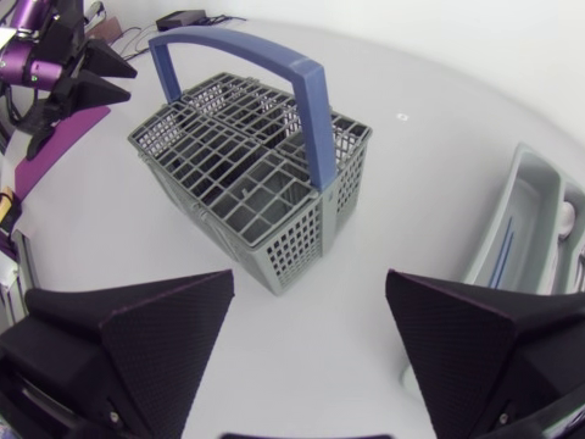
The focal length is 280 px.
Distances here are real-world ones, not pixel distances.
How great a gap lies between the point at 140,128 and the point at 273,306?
0.785 ft

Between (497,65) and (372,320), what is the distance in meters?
0.60

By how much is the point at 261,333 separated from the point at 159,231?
189 millimetres

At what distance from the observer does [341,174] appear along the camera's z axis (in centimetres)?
20.9

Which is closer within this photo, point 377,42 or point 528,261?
point 528,261

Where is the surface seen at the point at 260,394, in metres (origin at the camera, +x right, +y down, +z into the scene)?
(-0.033, 0.166, 0.224)

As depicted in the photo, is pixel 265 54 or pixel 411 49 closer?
pixel 265 54

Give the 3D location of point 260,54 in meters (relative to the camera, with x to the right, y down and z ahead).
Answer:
(-0.019, -0.091, 0.133)

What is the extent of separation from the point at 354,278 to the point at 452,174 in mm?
210

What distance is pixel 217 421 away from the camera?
21.1 cm

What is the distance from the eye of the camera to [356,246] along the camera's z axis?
298 mm

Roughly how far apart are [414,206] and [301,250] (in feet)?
0.56

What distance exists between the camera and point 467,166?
0.34 m

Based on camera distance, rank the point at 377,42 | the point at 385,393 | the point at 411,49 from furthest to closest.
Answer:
the point at 377,42
the point at 411,49
the point at 385,393

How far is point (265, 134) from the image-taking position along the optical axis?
0.23m

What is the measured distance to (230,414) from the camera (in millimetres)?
215

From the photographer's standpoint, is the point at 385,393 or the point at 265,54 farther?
the point at 385,393

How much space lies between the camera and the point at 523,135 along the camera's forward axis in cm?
37.2

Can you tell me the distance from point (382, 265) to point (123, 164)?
0.44m

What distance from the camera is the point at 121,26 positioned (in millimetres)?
1426

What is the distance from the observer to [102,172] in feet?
1.36

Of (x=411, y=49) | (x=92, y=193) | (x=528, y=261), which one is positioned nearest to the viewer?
(x=528, y=261)

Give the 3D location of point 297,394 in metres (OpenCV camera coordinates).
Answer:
(0.002, 0.163, 0.222)
